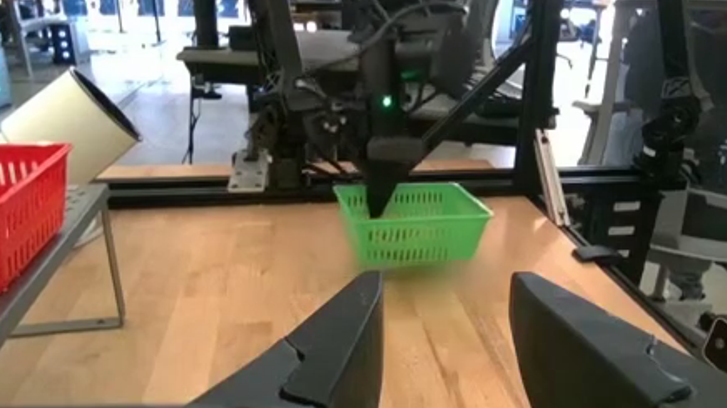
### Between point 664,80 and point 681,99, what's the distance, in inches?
approx. 1.5 inches

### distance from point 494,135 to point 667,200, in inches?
approx. 12.7 inches

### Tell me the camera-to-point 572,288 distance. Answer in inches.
approx. 22.5 inches

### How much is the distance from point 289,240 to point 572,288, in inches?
approx. 13.2 inches

